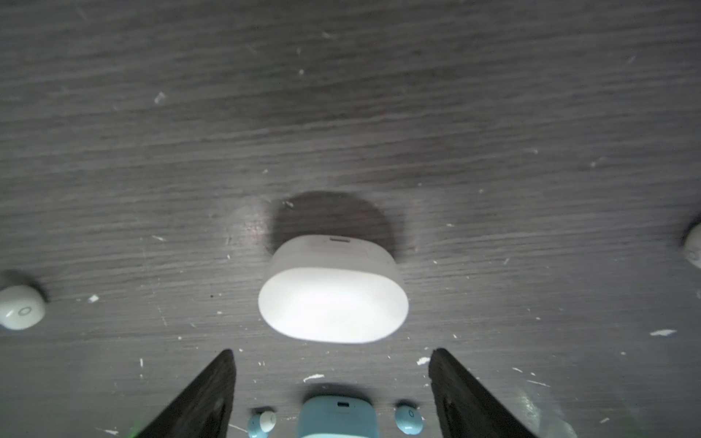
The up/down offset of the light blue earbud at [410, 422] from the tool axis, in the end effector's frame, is 11.6 cm down.
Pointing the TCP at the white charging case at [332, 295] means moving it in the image up.
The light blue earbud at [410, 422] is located 13.4 cm from the end effector's fingertips.
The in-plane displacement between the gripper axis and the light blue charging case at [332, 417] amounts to 0.1 cm left and 9.8 cm down.
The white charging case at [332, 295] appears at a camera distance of 9.1 cm.
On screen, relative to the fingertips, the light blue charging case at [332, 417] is lower.
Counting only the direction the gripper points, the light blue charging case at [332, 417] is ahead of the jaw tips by 3.1 cm.
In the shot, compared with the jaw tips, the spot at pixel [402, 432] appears lower.
